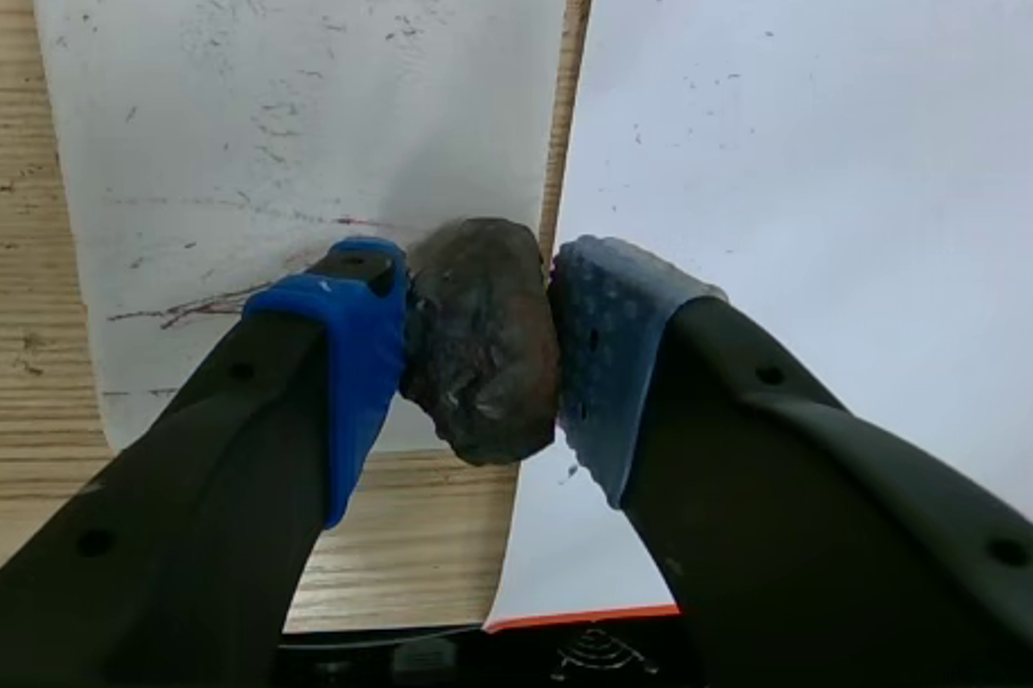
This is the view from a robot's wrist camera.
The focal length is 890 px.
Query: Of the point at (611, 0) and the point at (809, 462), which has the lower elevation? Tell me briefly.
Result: It's the point at (611, 0).
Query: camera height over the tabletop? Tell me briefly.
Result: It's 4.4in up.
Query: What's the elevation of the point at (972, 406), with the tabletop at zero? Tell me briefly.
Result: Its height is 0.0in.
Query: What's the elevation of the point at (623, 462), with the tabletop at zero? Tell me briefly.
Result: It's 0.9in up.
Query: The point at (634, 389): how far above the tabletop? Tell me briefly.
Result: Its height is 0.9in.
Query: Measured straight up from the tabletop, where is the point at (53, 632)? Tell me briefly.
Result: It's 2.6in up.
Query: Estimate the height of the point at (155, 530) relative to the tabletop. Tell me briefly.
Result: Its height is 2.1in.
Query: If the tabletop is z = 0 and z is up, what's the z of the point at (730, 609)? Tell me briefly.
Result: It's 1.9in up.
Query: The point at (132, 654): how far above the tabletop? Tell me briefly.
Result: Its height is 2.6in.
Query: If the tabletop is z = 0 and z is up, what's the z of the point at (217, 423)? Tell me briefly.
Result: Its height is 1.5in.
